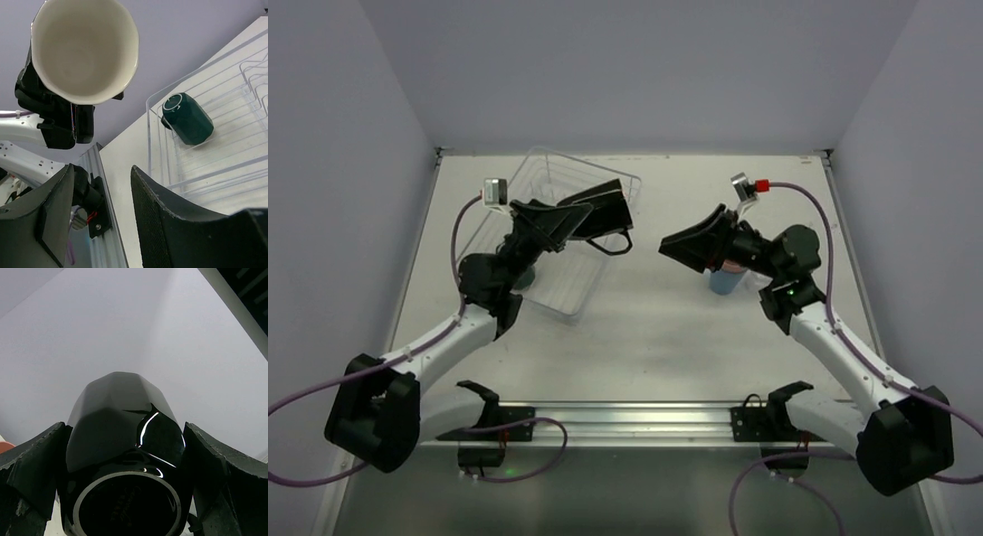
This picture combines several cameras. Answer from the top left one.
* **the dark teal mug at column 188, row 118 actual length (inches):** 5.0
* **width across the dark teal mug at column 188, row 118 (inches):** 3.1
